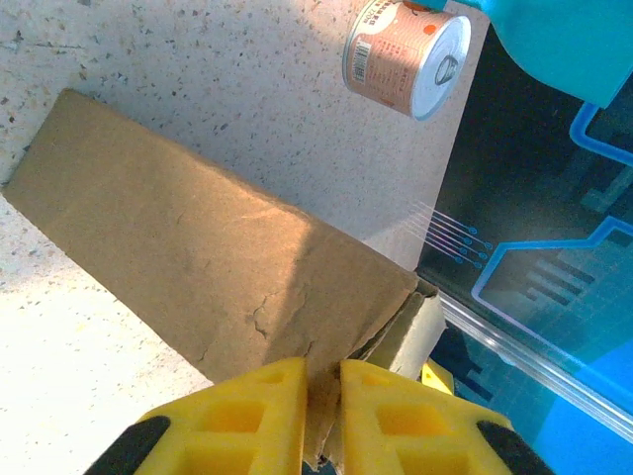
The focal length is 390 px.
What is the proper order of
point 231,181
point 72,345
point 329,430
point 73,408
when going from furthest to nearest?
point 73,408
point 72,345
point 231,181
point 329,430

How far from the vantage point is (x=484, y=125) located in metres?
0.578

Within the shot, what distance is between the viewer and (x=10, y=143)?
0.149m

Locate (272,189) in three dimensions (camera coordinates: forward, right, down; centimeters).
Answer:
(30.4, -3.5, -3.7)

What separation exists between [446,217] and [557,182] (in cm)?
23.4

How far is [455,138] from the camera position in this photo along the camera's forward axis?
0.629m

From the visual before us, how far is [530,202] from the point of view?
2.026 feet

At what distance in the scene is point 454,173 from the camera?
2.237 ft

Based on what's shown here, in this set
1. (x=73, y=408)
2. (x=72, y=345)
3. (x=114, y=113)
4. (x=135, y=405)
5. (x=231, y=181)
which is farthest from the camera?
(x=135, y=405)

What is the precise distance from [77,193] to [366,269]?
0.368ft

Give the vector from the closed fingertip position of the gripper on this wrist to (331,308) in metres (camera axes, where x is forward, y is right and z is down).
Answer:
(0.006, 0.003, -0.016)

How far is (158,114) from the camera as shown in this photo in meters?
0.193

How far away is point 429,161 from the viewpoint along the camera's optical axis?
23.20 inches

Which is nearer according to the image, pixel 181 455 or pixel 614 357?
pixel 181 455

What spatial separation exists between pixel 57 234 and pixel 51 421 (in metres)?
0.178

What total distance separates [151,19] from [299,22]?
97 mm

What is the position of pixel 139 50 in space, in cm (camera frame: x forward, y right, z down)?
(16.8, -7.8, -8.2)

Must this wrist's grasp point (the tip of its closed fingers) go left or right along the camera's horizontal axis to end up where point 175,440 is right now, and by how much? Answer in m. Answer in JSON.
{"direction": "left", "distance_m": 0.023}

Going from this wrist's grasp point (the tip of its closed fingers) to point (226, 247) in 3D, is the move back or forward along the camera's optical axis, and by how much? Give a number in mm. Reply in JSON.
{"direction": "forward", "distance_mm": 21}

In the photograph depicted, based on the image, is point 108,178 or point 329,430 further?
point 108,178

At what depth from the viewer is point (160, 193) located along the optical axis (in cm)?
12.6

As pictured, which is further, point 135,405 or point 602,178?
point 602,178

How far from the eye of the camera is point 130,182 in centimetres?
13.2

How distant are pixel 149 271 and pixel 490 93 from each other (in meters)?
0.553

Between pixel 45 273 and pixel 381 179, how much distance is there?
1.193 feet

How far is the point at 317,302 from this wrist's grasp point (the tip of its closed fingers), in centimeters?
1.9

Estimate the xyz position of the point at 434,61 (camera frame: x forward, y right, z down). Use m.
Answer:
(0.265, 0.082, -0.121)
